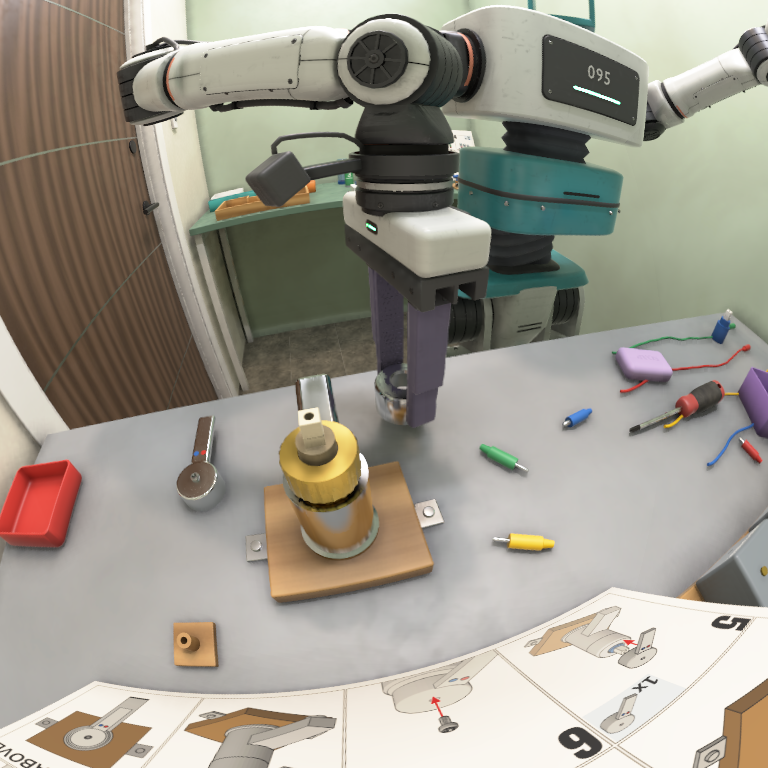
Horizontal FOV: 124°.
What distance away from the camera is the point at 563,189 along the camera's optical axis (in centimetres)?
41.3

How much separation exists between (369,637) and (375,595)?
0.109ft

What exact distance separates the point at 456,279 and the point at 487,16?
0.41 m

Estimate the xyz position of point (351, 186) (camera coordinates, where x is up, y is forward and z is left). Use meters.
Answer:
(0.827, 1.330, 0.136)

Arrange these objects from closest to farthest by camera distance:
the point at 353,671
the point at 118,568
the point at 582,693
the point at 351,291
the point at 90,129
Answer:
the point at 582,693, the point at 353,671, the point at 118,568, the point at 90,129, the point at 351,291

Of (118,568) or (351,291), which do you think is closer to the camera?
(118,568)

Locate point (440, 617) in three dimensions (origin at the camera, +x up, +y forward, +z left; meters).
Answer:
(-0.166, 0.214, -0.040)

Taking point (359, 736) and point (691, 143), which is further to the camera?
point (691, 143)

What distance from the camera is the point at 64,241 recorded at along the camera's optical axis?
1.594 ft

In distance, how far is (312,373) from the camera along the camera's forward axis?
178.4 cm

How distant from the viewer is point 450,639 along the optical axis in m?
0.20

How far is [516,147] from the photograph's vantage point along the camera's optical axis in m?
0.44

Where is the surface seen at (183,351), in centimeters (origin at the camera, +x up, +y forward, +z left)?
(12.0, 117.1, 74.3)

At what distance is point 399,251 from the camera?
0.627 feet

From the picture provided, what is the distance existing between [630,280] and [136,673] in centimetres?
132.4

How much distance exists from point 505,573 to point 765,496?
359mm

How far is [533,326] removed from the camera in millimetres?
660

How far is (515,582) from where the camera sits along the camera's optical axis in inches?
9.00

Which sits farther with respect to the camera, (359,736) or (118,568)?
(118,568)

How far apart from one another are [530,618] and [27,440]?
631 mm

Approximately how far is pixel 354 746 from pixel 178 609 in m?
0.18

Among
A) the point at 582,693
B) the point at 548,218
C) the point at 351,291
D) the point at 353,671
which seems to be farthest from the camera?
the point at 351,291

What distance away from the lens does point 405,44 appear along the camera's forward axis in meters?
0.12
